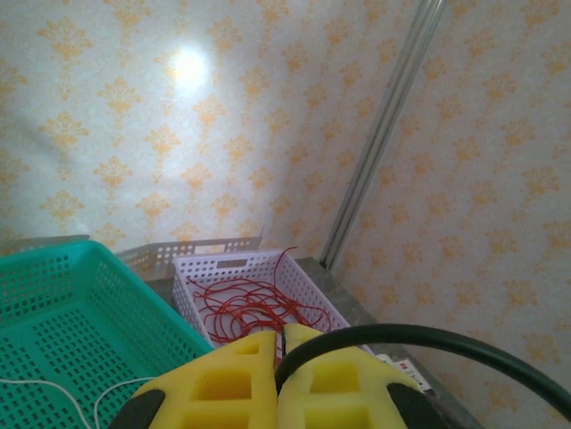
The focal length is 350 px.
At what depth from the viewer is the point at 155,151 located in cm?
58.9

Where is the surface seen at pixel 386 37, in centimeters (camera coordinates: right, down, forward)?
(21.7, -36.3, 71.4)

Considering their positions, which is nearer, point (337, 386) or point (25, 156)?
point (337, 386)

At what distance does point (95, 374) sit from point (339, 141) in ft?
2.076

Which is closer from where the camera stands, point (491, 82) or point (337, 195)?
point (491, 82)

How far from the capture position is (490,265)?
0.652 metres

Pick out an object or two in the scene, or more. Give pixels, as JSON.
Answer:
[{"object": "black cable", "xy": [446, 337]}]

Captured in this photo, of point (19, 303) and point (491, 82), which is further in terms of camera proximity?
point (491, 82)

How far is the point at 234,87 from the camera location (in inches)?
23.73

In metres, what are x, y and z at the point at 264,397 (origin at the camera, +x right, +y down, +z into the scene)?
(-0.003, 0.031, 0.060)

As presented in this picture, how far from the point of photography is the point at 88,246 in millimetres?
573

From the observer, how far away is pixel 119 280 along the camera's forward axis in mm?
542

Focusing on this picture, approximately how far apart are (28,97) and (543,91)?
0.782m

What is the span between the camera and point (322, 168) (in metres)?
0.813

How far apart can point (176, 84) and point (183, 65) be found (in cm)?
3.1

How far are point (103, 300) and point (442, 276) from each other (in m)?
0.647

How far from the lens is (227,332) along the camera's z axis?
0.625 metres

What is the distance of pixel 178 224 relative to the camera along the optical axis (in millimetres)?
689
